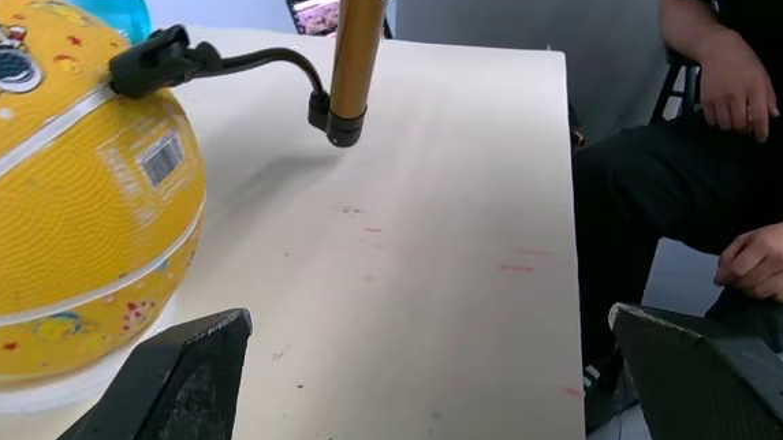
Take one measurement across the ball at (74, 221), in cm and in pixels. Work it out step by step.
Physical span: about 15.4 cm
Opposite edges: (74, 7), (74, 369)
Span in the image = 369 - 7 = 362 px
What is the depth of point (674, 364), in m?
0.083
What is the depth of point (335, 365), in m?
0.263
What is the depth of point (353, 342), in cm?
27.6
